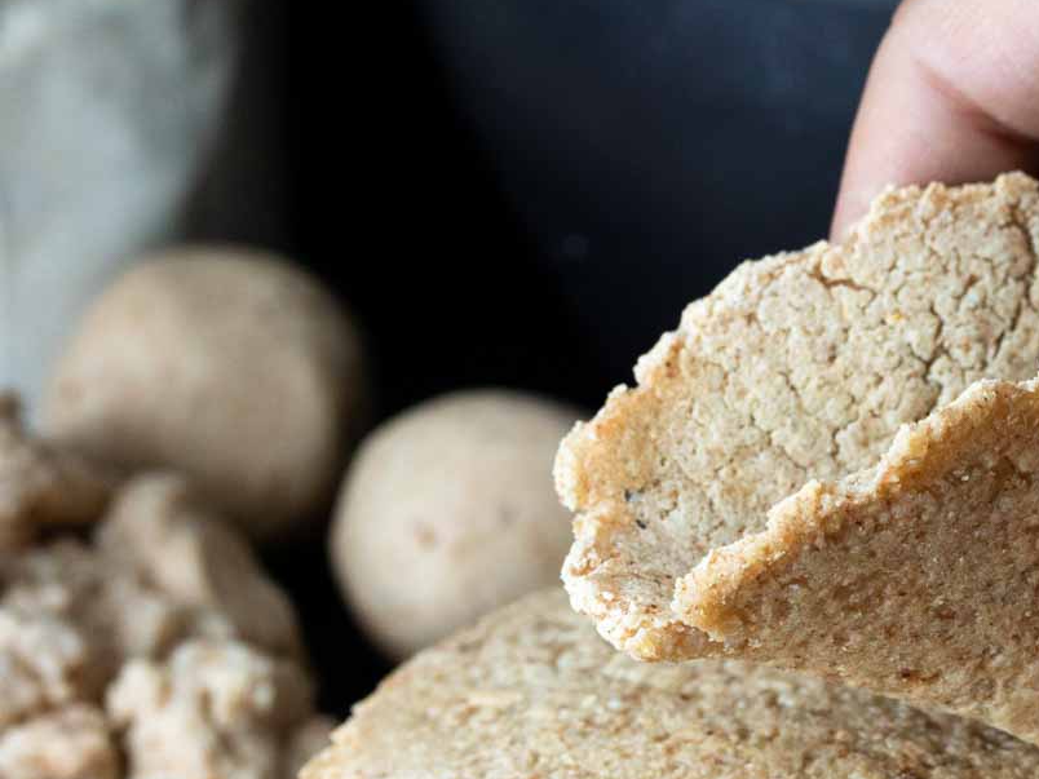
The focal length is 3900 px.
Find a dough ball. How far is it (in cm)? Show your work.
Location: (217, 381)
Endpoints: (75, 331), (357, 433)
Size in the image = √((357 − 75)² + (433 − 331)²) = 300 px
Physical size ≈ 4.9 cm
Distance from the camera = focal length × physical size / size in the image = 3900 × 4.9 / 300 = 63.7 cm
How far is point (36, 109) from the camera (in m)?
0.690
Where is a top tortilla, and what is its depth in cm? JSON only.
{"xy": [878, 361], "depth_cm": 44.8}
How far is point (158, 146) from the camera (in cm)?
71.7
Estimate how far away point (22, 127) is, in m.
0.688
